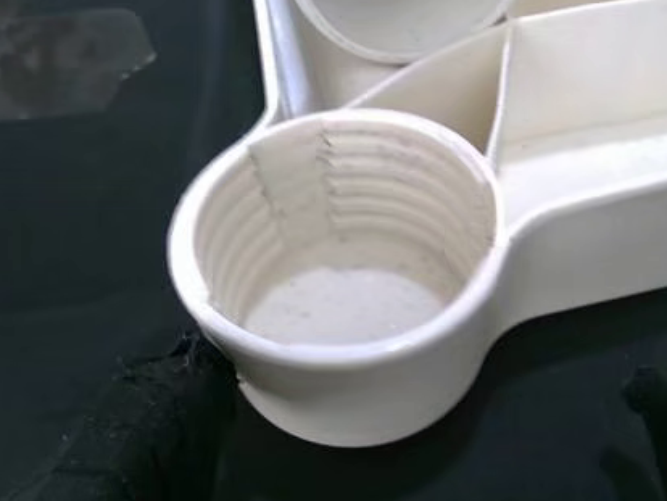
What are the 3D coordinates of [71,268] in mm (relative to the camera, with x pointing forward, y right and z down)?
(180, -68, 5)

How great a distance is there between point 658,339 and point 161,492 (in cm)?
11.3

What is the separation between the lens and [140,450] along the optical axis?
71 mm

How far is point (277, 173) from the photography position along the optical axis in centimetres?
13.5

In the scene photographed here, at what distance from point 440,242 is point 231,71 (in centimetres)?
12.5

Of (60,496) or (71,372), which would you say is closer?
(60,496)

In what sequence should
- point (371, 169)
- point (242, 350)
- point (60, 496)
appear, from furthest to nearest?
point (371, 169), point (242, 350), point (60, 496)

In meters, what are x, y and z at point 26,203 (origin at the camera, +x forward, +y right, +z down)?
(0.200, -0.087, -0.013)

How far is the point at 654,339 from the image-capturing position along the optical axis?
140 millimetres

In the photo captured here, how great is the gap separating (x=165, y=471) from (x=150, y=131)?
0.16 meters

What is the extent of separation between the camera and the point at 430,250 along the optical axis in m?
0.14

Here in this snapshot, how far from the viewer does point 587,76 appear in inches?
7.27

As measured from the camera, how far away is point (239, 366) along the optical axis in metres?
0.11

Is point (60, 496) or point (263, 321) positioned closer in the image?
point (60, 496)

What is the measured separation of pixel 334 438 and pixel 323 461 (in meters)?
0.01

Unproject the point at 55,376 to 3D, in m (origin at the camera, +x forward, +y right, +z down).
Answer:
(0.157, -0.064, 0.029)

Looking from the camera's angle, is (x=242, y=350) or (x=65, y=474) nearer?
(x=65, y=474)

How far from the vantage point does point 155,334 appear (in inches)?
6.49

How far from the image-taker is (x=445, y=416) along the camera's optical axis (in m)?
0.14

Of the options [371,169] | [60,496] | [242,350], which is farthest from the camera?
[371,169]

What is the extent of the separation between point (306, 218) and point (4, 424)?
0.08 m

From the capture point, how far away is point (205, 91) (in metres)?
0.23

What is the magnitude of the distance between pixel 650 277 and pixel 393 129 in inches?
2.61
